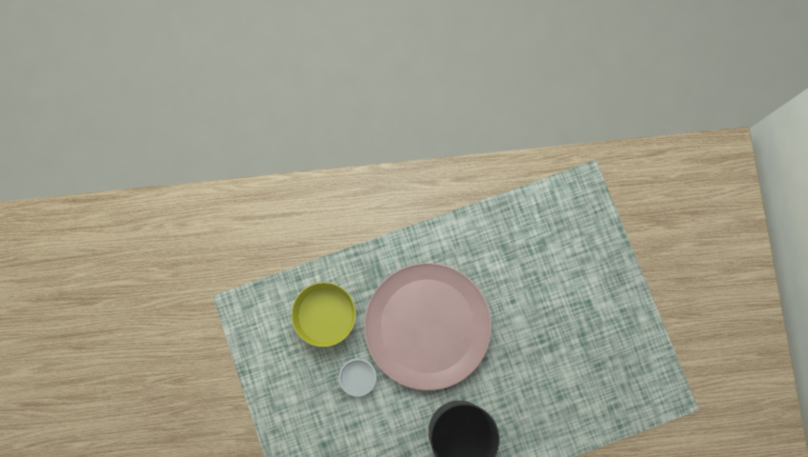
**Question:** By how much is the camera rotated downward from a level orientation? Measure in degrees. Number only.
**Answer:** 80

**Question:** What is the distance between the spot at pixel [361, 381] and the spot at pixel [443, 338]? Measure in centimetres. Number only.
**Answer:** 12

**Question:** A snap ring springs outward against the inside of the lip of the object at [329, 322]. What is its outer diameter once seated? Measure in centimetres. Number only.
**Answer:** 8

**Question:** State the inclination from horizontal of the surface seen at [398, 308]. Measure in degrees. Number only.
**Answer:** 0

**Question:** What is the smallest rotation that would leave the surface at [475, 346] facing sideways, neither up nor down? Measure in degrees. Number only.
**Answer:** 63

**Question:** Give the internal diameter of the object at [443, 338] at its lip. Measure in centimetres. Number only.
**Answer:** 17

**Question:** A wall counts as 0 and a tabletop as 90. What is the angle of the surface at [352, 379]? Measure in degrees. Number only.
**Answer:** 90

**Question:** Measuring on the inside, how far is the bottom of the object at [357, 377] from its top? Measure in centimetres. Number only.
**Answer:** 1

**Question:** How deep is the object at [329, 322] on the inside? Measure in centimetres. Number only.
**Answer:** 3

